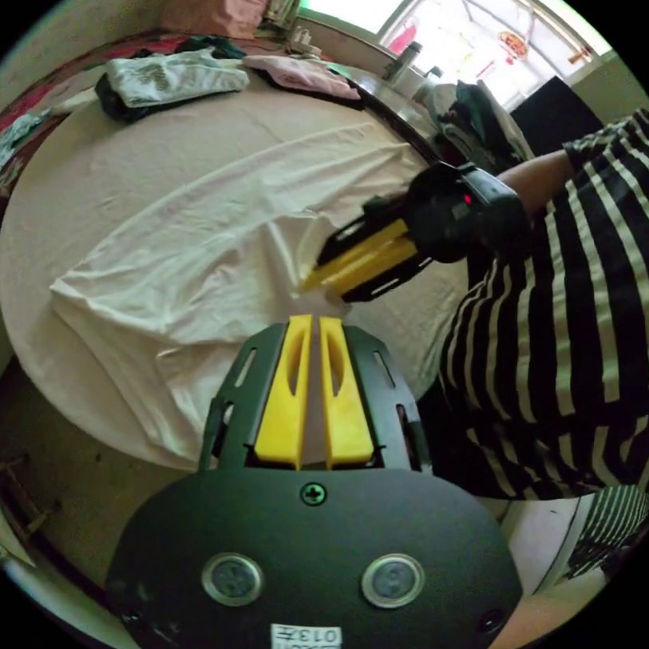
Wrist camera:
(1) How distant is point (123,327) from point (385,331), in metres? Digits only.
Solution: 0.311
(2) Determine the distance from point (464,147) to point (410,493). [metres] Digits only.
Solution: 0.808
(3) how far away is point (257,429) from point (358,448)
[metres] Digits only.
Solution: 0.032
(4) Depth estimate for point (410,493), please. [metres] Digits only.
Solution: 0.045
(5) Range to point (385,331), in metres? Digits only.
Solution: 0.302
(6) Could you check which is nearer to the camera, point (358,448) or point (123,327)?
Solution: point (358,448)
